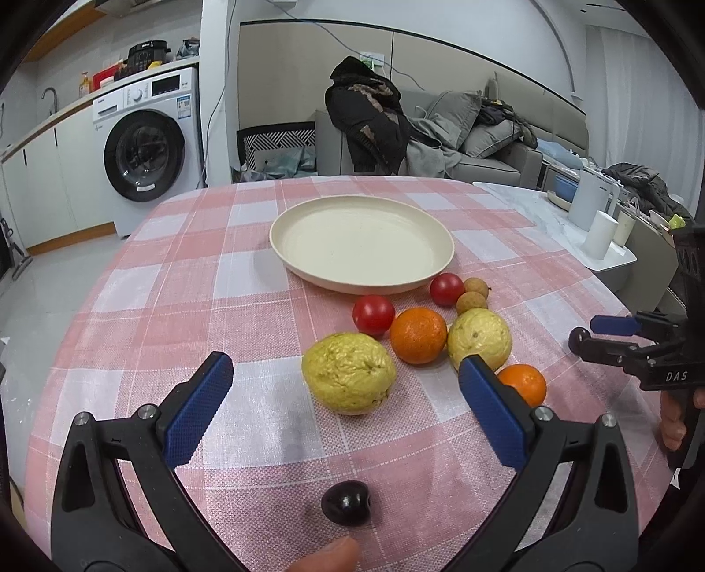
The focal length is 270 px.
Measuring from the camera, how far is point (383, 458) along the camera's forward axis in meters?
0.16

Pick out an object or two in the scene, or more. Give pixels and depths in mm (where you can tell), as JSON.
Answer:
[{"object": "white front-loading washing machine", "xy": [146, 145], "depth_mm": 1188}, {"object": "grey sofa", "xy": [486, 171], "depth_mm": 1606}, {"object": "floor", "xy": [53, 282]}, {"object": "pink-and-white checked cloth", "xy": [185, 282], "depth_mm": 306}, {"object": "white kettle", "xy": [591, 203]}, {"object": "dark coat", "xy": [366, 115], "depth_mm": 1202}]

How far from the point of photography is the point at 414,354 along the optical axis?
0.712 feet

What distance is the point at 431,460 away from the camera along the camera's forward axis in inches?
6.25

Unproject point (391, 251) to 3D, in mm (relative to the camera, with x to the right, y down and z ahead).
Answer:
(65, -35, 376)

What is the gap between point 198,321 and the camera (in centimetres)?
25.7

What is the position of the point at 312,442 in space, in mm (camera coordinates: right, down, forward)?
(-24, 121, 171)

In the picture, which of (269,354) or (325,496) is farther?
(269,354)

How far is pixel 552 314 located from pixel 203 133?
5.857ft

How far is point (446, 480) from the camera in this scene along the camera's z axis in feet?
0.47

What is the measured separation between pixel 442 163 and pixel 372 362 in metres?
1.62

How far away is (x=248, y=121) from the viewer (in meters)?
1.77

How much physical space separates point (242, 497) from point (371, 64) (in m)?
2.42

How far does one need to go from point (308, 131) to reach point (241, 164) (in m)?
0.63

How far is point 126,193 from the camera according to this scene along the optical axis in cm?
125.2

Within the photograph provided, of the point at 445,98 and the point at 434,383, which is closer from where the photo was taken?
the point at 434,383

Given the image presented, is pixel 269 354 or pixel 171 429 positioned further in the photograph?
pixel 269 354

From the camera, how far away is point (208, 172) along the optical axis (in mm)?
1481
